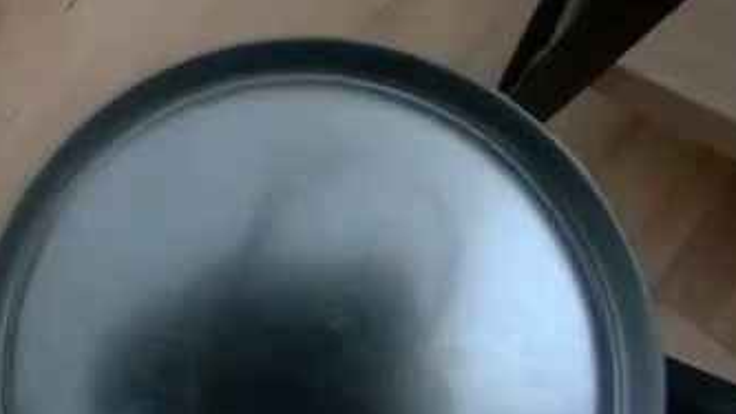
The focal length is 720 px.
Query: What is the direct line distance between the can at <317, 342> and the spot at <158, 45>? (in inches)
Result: 4.9
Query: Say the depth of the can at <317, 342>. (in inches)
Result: 2.9
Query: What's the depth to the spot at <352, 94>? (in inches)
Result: 3.2
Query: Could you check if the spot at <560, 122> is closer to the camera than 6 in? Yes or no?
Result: No.
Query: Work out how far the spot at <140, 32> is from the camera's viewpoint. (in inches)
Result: 6.9
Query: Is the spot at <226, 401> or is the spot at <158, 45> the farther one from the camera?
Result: spot at <158, 45>
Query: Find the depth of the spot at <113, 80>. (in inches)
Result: 6.8
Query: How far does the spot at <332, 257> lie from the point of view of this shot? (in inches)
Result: 3.0
